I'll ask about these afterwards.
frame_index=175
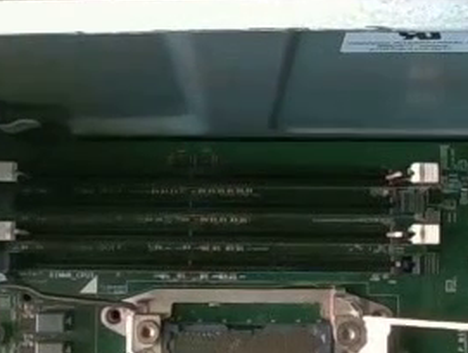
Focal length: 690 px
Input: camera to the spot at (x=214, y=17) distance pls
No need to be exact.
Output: ~4 inches
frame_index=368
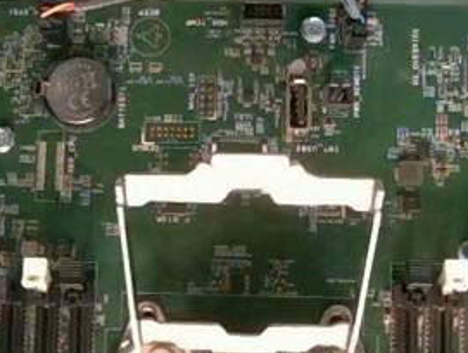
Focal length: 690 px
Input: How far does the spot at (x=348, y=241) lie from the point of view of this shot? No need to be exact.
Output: ~8 inches
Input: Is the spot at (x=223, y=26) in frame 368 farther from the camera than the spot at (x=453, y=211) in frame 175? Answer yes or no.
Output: no
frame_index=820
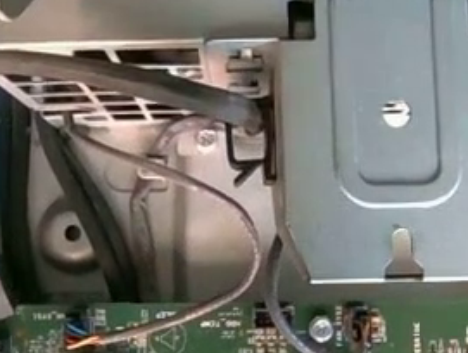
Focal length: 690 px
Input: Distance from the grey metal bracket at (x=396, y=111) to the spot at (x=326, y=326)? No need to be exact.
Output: ~4 inches
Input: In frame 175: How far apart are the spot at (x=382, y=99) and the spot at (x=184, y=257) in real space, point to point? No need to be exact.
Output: ~4 inches
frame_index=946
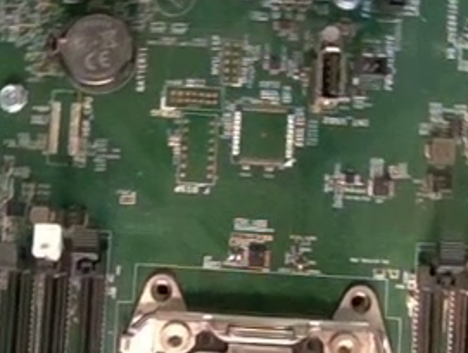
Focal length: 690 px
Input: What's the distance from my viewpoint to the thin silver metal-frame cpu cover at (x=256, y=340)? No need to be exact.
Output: ~7 inches
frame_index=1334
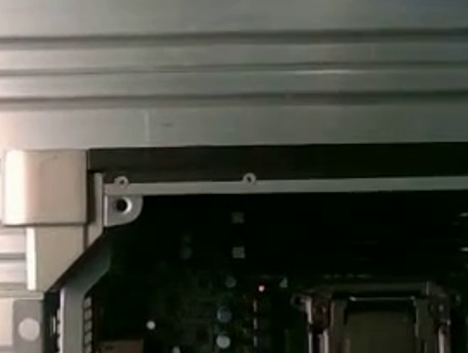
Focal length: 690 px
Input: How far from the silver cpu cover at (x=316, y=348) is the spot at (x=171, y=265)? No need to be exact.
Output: ~4 inches
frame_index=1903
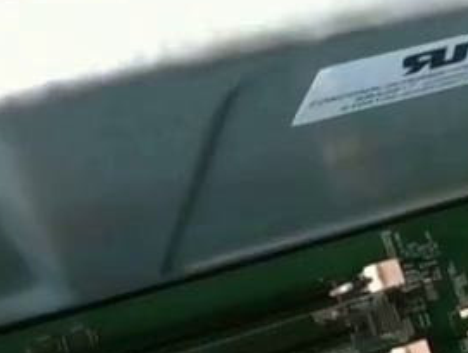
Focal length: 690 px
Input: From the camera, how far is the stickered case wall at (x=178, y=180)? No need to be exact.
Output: ~4 inches
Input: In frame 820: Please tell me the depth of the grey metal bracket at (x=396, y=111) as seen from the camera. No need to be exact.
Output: ~6 inches
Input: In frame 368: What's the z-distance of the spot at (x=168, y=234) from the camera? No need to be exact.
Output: ~8 inches
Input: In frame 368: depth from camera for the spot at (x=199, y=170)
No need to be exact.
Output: ~6 inches
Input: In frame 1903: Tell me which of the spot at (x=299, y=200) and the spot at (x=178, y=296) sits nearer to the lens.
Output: the spot at (x=299, y=200)
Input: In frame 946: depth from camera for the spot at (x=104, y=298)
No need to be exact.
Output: ~7 inches
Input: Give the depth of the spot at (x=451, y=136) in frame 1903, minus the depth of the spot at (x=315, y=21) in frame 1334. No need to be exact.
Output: -13 inches
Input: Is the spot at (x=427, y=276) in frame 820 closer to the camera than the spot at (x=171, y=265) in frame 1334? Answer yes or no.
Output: yes
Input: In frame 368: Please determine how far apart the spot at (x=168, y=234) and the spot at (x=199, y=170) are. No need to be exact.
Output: ~2 inches
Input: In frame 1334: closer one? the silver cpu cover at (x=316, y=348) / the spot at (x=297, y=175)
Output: the spot at (x=297, y=175)
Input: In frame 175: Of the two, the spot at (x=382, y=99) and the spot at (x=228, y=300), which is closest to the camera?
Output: the spot at (x=382, y=99)
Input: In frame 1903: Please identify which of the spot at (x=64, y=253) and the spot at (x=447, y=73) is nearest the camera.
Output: the spot at (x=447, y=73)
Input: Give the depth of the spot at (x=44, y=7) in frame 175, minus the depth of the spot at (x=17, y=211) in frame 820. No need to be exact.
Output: -5 inches
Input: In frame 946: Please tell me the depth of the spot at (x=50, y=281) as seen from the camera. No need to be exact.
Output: ~7 inches
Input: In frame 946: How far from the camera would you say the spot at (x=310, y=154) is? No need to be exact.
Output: ~8 inches
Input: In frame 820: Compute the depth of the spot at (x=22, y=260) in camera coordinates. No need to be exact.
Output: ~9 inches
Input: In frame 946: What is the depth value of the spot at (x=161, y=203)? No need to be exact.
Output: ~8 inches
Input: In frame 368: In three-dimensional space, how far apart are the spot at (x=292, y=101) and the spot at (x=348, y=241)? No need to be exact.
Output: ~2 inches
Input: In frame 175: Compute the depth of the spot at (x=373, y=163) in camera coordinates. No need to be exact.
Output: ~10 inches
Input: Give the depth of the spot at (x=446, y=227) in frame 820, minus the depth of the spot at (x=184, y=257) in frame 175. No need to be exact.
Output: -4 inches
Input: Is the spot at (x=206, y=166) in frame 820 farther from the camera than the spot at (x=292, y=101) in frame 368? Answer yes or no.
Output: yes
